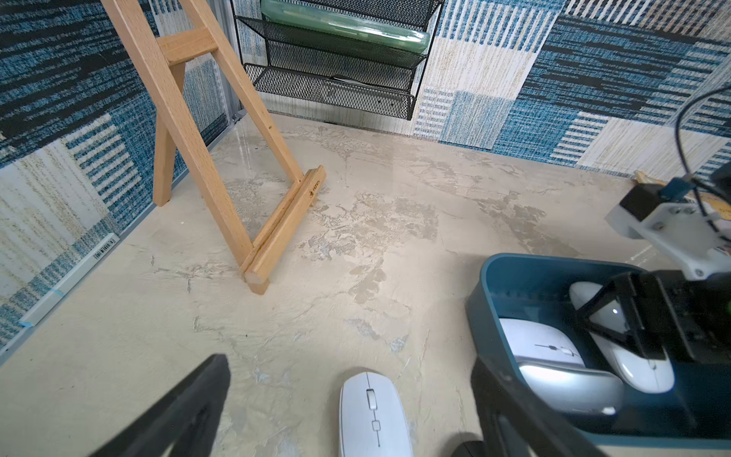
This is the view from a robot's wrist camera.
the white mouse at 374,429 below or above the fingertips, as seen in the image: below
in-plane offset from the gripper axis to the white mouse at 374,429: right by 1.6 cm, then down by 13.9 cm
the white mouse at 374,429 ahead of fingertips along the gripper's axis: 4.8 cm
